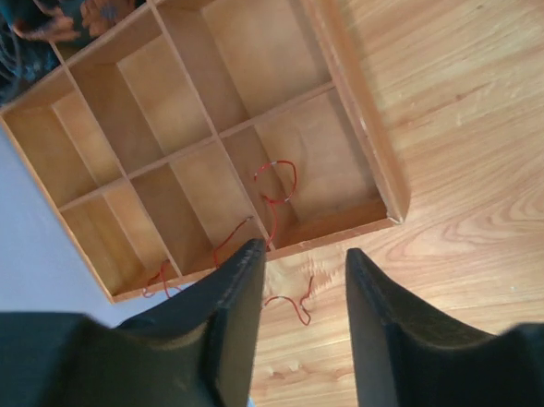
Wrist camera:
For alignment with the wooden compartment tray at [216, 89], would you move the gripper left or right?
left
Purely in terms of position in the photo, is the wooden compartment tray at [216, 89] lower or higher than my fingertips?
higher
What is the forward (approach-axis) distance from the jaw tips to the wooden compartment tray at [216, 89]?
approximately 14.0 centimetres
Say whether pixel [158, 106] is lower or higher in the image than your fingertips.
higher
